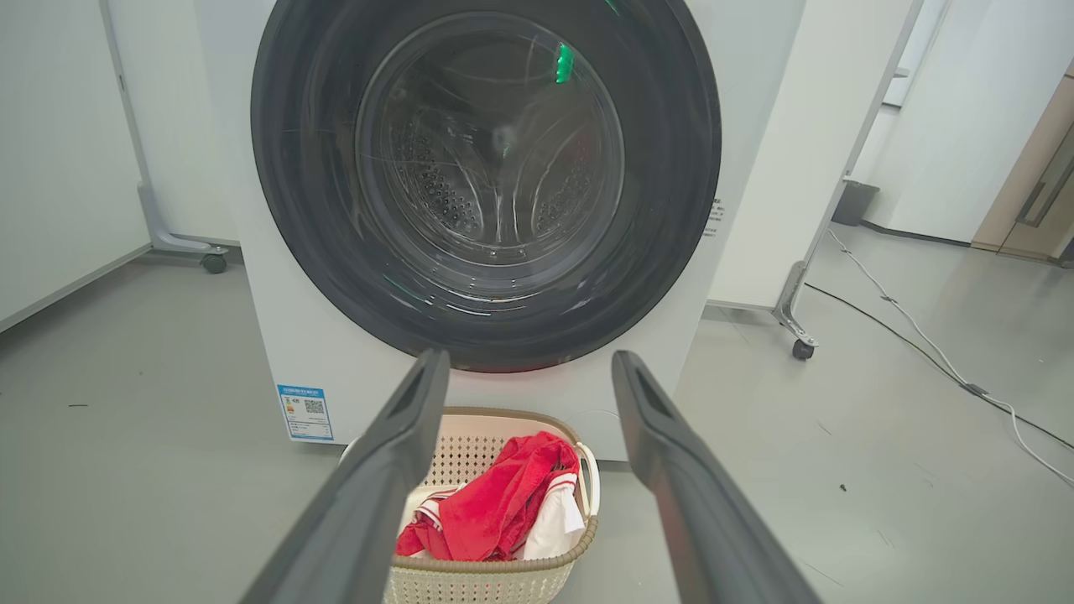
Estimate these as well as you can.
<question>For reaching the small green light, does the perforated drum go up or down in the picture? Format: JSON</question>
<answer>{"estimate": "up"}</answer>
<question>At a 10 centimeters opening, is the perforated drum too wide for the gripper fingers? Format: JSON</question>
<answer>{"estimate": true}</answer>
